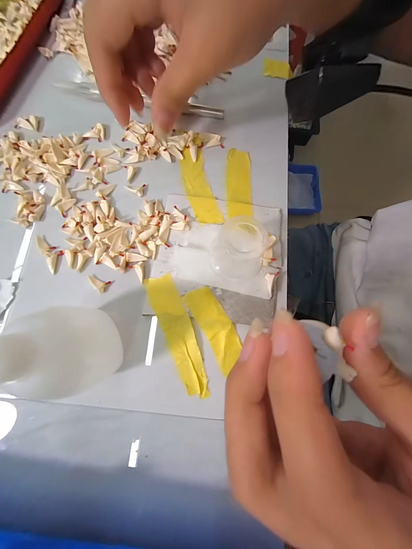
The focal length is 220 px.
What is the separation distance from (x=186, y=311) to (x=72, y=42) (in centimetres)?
27.1

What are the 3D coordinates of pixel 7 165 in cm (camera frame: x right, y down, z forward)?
(-15.9, -8.8, 17.4)

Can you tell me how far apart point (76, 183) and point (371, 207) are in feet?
4.12

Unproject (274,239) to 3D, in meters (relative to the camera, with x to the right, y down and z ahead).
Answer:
(0.049, -0.025, 0.156)

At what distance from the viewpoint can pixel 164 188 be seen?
175 millimetres

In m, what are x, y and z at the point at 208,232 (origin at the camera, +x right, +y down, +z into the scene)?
(0.002, -0.031, 0.160)

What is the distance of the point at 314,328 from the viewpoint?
77mm

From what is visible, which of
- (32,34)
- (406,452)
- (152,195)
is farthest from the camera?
(32,34)

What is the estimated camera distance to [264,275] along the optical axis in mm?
154

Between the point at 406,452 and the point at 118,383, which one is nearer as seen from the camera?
the point at 406,452

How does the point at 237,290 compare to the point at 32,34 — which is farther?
the point at 32,34

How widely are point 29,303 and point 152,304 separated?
8.6cm

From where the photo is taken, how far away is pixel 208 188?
0.575ft

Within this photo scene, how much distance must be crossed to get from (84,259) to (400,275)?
270 mm

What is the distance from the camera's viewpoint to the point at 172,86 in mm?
133

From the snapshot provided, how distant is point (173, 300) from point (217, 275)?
3.6 centimetres

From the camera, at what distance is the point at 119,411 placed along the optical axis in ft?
0.44

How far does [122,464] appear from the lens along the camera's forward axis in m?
0.13

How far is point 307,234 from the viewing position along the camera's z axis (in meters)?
0.38

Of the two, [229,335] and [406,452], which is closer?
[406,452]

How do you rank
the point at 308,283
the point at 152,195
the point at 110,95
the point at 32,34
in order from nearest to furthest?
the point at 110,95, the point at 152,195, the point at 32,34, the point at 308,283

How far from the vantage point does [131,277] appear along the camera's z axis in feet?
0.52

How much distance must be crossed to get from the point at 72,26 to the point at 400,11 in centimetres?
26.8
